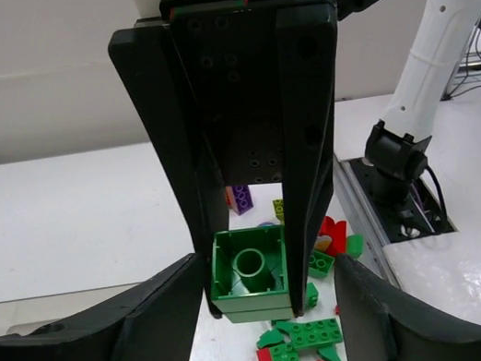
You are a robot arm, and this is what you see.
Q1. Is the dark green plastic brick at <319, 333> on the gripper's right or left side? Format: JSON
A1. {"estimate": "right"}

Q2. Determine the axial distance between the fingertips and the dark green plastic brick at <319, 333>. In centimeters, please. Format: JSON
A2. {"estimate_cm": 9.3}

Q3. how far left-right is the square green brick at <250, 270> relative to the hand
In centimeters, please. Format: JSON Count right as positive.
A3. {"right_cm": -0.8}

